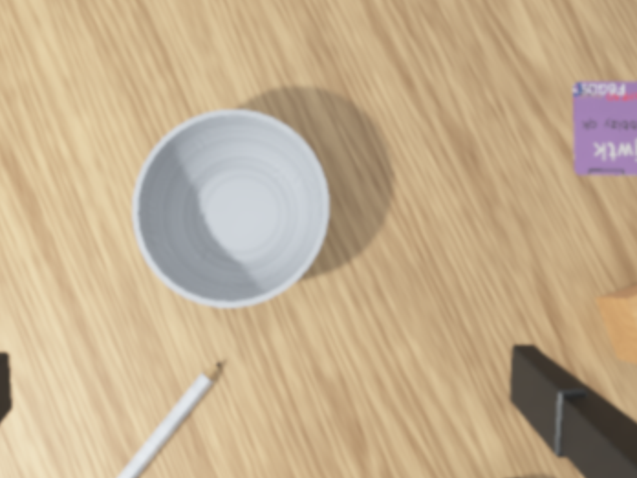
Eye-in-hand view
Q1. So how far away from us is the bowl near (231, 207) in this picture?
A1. 16.9 inches.

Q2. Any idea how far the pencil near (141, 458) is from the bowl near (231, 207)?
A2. 6.0 inches.

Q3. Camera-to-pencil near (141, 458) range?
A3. 16.4 inches.

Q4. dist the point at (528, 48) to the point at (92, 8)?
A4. 10.5 inches.

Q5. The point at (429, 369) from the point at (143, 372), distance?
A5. 6.5 inches.

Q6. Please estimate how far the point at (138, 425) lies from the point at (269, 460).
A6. 3.1 inches.

